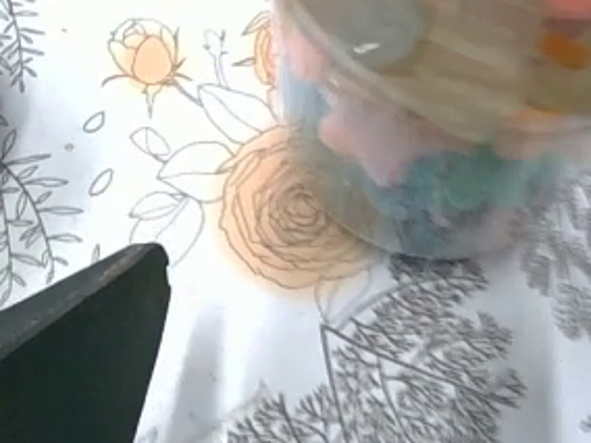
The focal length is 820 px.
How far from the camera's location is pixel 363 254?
19.3 centimetres

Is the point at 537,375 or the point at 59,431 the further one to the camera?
the point at 537,375

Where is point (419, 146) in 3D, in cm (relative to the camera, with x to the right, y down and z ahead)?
(1.9, -1.1, 12.2)

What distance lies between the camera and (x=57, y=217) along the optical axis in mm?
197

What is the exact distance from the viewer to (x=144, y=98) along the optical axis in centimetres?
20.5

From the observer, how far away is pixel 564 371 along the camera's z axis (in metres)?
0.184

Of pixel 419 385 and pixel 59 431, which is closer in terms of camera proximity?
pixel 59 431

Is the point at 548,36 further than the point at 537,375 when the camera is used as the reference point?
No

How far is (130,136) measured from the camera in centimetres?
20.2

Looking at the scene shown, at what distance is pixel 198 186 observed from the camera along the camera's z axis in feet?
0.651

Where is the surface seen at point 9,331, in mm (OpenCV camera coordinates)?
(-34, 13, 106)

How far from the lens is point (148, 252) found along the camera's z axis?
147 mm

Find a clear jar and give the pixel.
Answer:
(388,161)

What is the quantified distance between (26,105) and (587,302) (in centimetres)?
14.3

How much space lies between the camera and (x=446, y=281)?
0.191 metres

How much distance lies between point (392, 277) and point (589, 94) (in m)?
0.097

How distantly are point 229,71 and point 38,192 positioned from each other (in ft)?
0.174

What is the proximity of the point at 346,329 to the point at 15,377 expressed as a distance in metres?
0.098
